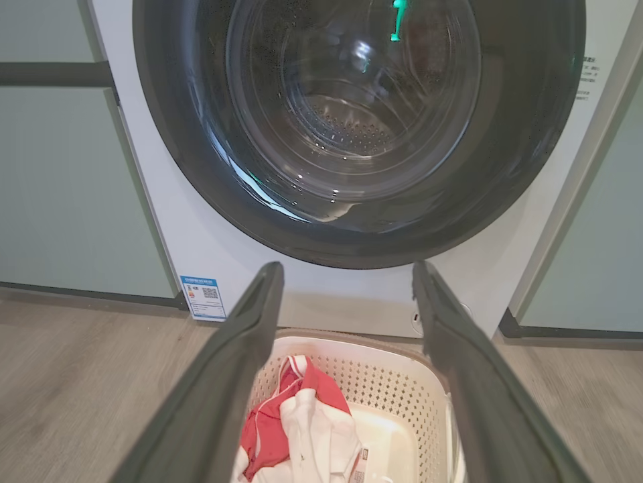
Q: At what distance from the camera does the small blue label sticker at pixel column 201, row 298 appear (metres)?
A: 0.664
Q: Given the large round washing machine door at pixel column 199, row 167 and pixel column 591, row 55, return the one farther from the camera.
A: large round washing machine door at pixel column 199, row 167
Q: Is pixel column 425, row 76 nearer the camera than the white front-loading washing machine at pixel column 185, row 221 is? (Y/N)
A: Y
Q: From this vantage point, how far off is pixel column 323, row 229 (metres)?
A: 0.483
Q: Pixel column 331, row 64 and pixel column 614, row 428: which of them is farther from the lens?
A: pixel column 614, row 428
